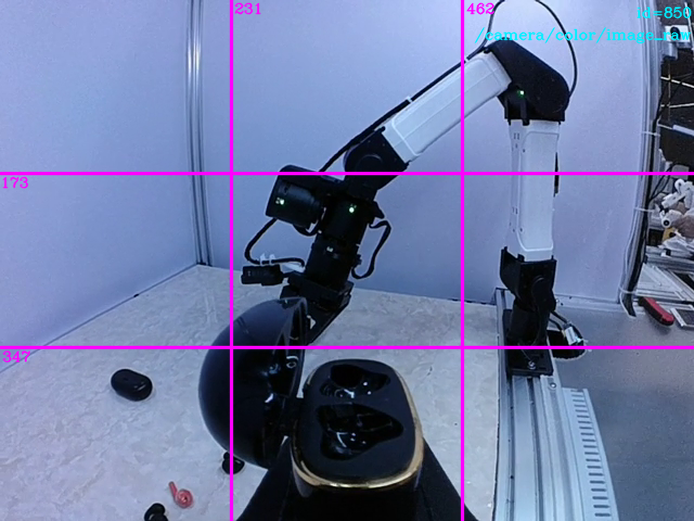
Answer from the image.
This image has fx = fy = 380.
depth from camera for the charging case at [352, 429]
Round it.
7 cm
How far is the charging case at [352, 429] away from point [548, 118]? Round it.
48 cm
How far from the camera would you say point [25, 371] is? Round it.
44 cm
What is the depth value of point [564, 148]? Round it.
64 cm
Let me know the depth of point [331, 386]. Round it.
8 cm
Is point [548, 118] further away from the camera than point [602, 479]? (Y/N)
Y
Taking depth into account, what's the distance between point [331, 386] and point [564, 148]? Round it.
74 cm
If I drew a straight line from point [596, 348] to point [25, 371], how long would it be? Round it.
92 cm
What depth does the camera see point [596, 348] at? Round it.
52 cm
